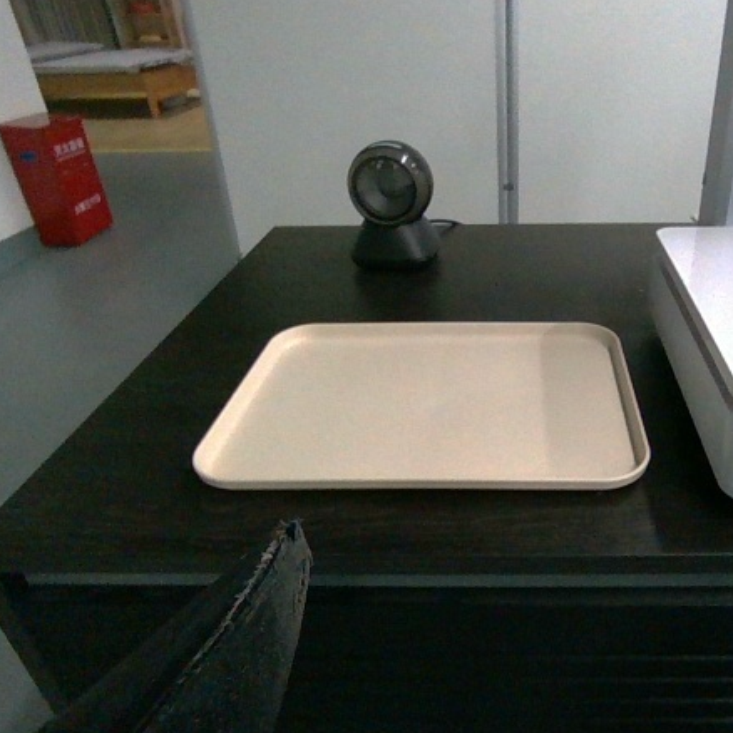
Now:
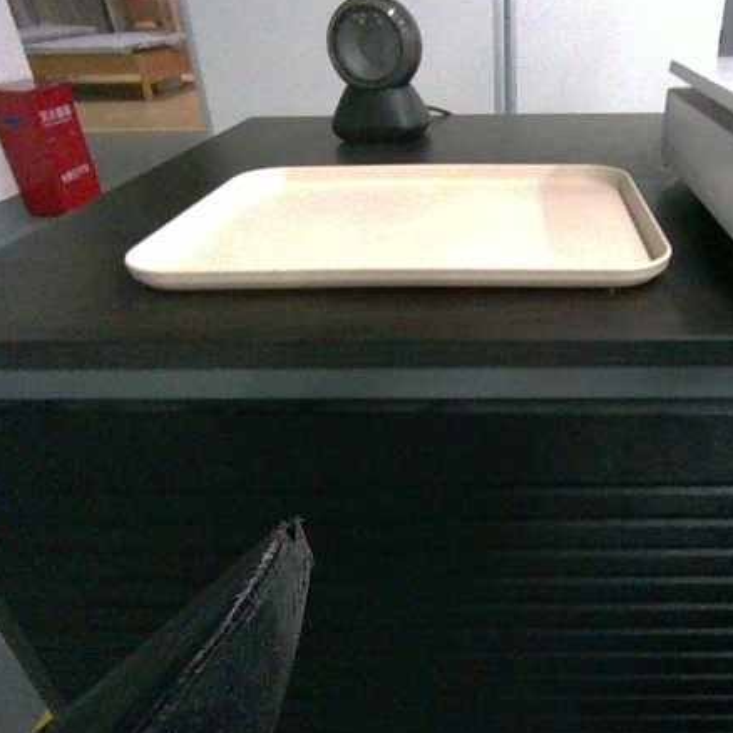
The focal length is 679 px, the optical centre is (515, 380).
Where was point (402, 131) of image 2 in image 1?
[416, 263]
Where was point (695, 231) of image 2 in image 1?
[674, 406]
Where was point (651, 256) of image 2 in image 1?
[634, 457]
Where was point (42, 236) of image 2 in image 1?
[112, 409]
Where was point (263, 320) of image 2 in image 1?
[313, 525]
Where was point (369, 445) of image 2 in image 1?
[400, 628]
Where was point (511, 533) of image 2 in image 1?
[517, 690]
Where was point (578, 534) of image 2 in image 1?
[572, 690]
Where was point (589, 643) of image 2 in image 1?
out of view
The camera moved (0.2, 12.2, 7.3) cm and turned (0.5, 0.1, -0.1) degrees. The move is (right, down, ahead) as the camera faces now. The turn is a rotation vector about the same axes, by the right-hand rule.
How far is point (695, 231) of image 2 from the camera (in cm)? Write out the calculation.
Same point in image 1: (674, 406)
Lens distortion: small
Corrected for the turn = (674, 406) rotated by (-0.5, -0.1, 0.1) degrees = (673, 412)
Disparity in y = 412 − 231 = 181 px
Pixels from centre = 412 − 380 = 32 px
Depth = (focal length × move down − pixels from centre × move ahead) ÷ disparity = (679 × 12.2 − 32 × 7.3) ÷ 181 = (8283.8 − 233.6) ÷ 181 = 8050.2 ÷ 181 = 44.5 cm
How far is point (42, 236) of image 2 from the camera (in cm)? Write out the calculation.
Same point in image 1: (112, 409)
Lens distortion: small
Corrected for the turn = (112, 409) rotated by (-0.5, -0.1, 0.1) degrees = (110, 414)
Disparity in y = 414 − 236 = 178 px
Pixels from centre = 414 − 380 = 34 px
Depth = (focal length × move down − pixels from centre × move ahead) ÷ disparity = (679 × 12.2 − 34 × 7.3) ÷ 178 = (8283.8 − 248.2) ÷ 178 = 8035.6 ÷ 178 = 45.1 cm
